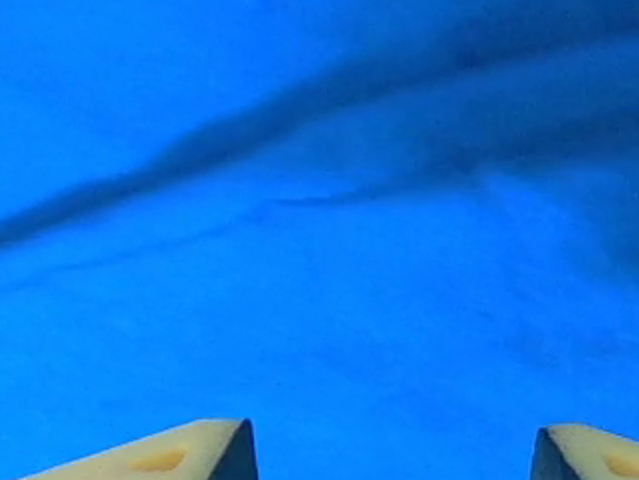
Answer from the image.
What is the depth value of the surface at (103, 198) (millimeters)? 155 mm
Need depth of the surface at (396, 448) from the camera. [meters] 0.148 m
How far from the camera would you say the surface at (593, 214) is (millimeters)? 118 mm
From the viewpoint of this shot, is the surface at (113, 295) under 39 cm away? yes
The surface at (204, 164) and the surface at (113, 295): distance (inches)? 1.5 in
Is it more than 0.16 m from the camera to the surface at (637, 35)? no
